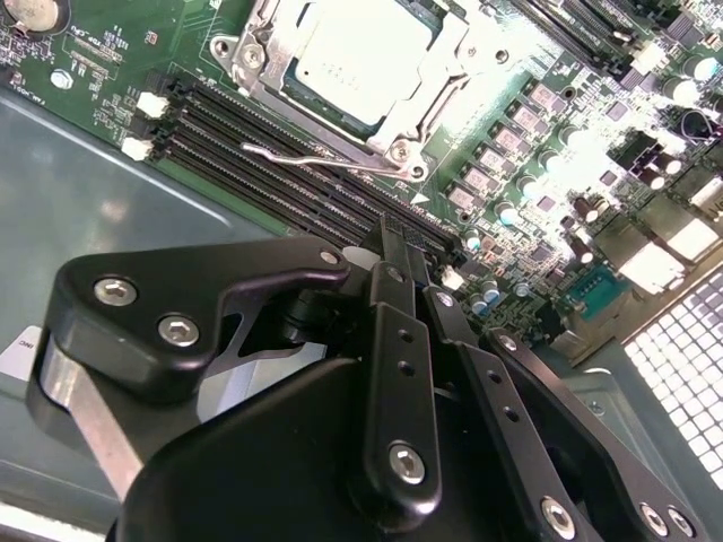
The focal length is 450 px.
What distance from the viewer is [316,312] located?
113 mm

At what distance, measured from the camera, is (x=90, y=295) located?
2.78 inches

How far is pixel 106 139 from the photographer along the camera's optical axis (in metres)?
0.196

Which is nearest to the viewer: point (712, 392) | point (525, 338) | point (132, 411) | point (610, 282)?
point (132, 411)

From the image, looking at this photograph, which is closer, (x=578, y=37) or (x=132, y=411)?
(x=132, y=411)

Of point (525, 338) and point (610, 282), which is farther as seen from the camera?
point (525, 338)

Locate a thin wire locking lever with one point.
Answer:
(311,158)

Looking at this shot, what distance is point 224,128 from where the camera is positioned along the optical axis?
18.8 centimetres

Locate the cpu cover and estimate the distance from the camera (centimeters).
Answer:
(458, 68), 17.1 centimeters

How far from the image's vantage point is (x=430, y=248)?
0.217m

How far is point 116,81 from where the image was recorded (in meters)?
0.182

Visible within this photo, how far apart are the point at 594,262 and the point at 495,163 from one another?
7.8 cm

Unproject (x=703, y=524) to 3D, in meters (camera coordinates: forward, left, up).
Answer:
(0.141, -0.109, -0.082)

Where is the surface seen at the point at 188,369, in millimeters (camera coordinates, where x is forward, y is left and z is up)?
(68, 26, -16)

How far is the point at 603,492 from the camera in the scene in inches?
3.32

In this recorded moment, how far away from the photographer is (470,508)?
0.229 ft

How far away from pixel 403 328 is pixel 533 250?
14.2cm

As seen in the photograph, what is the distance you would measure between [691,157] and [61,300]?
0.230 m

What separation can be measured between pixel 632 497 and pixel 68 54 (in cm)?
23.1
